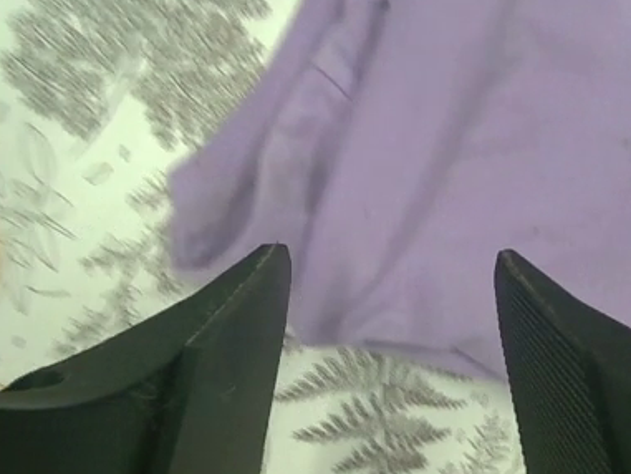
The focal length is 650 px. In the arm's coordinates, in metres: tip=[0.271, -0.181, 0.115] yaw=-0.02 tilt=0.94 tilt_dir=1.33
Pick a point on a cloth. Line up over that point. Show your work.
Cloth: at (565, 48)
Spot straight below the gripper: (324, 241)
Error right in the image: about 0.092 m
Error up in the image: about 0.073 m
Image right, in the arm's axes = (cos(yaw), sin(yaw)) = (cos(-0.02), sin(-0.02)) = (1.000, -0.020)
Image up, in the arm's axes = (-sin(yaw), cos(yaw)) = (0.020, 1.000)
Move = error right * image right + error up * image up = 0.092 * (1.000, -0.020) + 0.073 * (0.020, 1.000) = (0.093, 0.071) m
Target = tip + move = (0.271, -0.181) + (0.093, 0.071) = (0.364, -0.110) m
Distance to move = sqrt(0.093^2 + 0.071^2) = 0.117 m
Already lined up (within 0.02 m)? 0.117 >= 0.02, so no
